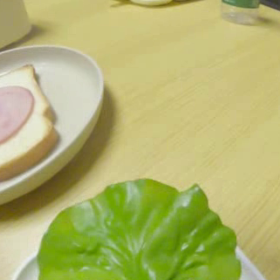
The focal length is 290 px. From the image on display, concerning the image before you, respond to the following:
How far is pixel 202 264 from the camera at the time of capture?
13.5cm

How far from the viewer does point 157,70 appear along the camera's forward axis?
30.5 cm

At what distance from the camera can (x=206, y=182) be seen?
20.0 cm

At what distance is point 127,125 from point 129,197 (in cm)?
10.4

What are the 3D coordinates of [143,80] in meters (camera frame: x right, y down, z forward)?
(0.003, -0.071, 0.292)

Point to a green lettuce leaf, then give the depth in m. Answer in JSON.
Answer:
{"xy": [139, 242], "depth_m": 0.139}

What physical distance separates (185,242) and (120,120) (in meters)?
0.144

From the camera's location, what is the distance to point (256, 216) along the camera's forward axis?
0.178 meters

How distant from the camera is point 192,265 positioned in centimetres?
13.4

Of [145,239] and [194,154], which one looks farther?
[194,154]

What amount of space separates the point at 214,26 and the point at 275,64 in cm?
12.8

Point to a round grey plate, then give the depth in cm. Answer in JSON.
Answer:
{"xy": [79, 76], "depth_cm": 26.8}

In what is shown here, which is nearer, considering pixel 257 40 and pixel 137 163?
pixel 137 163

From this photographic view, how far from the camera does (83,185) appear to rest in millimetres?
204

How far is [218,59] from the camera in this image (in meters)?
0.318

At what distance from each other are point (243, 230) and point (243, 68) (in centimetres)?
21.8

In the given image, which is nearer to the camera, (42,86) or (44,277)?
(44,277)

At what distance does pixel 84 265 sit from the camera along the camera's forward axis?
0.137 m

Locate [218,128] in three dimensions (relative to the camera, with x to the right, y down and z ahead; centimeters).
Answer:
(6.6, -1.2, 23.8)
